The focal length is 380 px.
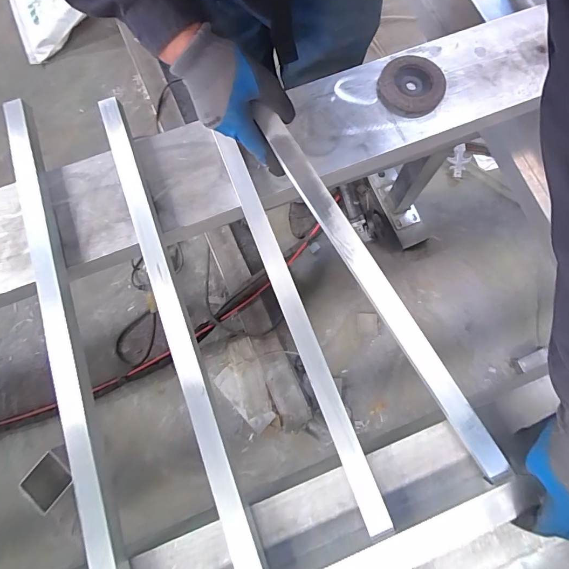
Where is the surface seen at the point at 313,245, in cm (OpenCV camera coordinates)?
(9.4, -13.1, 116.1)

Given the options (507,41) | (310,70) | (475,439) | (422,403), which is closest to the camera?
(475,439)

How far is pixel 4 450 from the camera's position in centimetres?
117.1

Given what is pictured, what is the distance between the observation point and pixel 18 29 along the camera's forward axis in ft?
4.487

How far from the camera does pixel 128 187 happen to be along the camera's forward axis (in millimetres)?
503

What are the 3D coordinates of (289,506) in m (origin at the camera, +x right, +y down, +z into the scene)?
(0.010, 0.235, 0.472)

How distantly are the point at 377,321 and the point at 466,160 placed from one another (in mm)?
588

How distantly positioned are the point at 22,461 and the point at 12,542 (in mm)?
177

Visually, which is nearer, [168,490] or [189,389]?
[189,389]

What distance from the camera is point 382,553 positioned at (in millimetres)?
431

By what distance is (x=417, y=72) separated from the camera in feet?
1.694

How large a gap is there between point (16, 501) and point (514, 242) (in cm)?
155.0

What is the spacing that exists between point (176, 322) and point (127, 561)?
0.822 ft

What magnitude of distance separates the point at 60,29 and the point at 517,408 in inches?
67.73

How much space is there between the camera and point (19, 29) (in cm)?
136.2

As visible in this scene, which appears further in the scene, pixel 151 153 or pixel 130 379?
pixel 130 379

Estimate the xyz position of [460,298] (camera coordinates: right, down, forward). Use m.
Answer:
(0.542, 0.030, 1.163)

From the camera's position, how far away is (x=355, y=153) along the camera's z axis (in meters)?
0.518

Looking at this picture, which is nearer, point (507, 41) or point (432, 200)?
point (507, 41)

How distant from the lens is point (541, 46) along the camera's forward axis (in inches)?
20.43

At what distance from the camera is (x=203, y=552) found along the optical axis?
1.568ft

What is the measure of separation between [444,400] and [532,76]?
0.487 metres

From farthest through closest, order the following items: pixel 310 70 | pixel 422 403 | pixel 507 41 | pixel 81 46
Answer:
pixel 81 46
pixel 422 403
pixel 310 70
pixel 507 41
